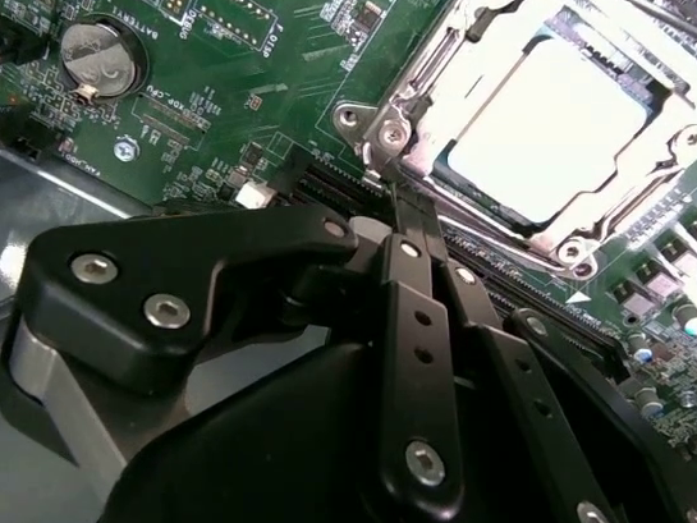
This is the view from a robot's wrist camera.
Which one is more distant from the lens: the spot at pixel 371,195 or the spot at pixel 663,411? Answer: the spot at pixel 663,411
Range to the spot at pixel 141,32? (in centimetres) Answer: around 13.7 centimetres
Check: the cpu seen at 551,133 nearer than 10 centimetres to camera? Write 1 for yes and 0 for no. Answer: 0
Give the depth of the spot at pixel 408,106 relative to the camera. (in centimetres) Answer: around 13.8 centimetres
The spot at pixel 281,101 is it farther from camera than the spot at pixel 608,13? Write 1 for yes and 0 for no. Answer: 1
